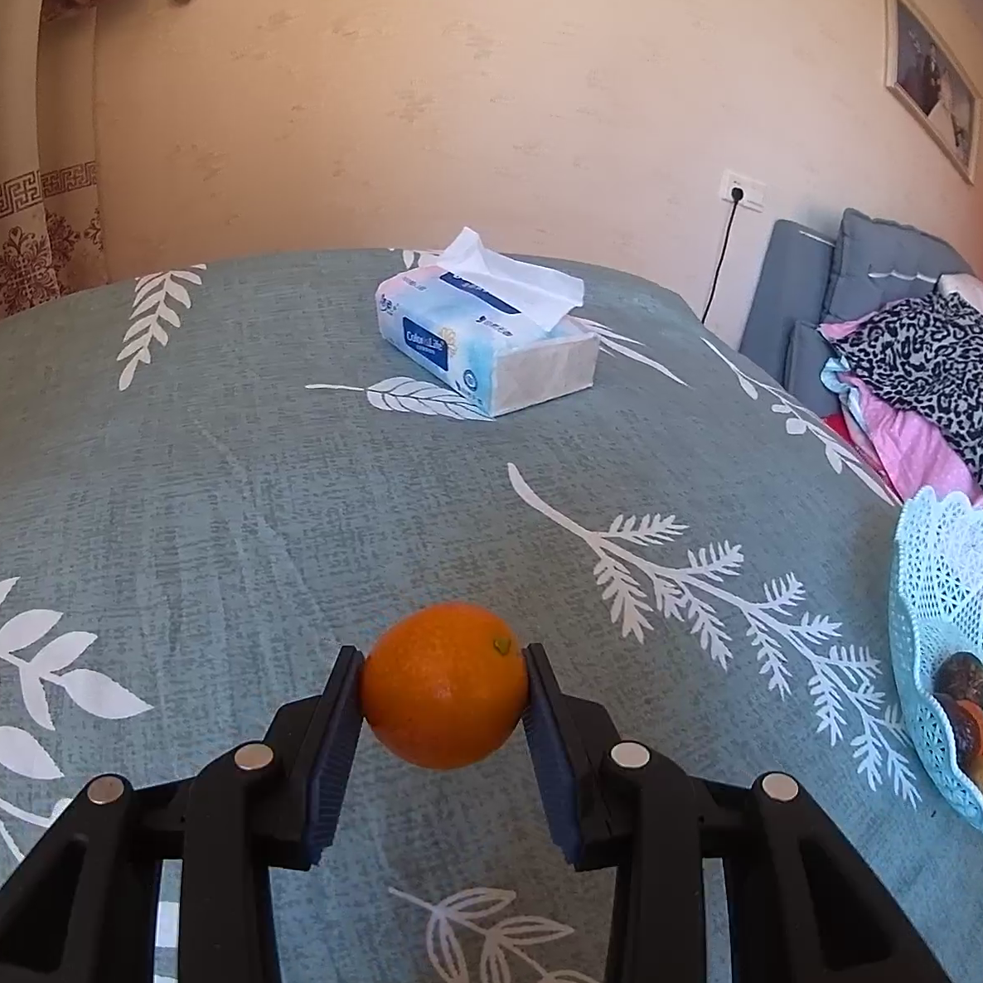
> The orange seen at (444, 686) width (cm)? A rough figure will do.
4 centimeters
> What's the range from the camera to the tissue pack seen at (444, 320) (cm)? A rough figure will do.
28 centimeters
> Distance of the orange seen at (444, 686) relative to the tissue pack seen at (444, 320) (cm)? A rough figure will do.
24 centimeters
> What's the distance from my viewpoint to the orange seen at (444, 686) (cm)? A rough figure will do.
10 centimeters
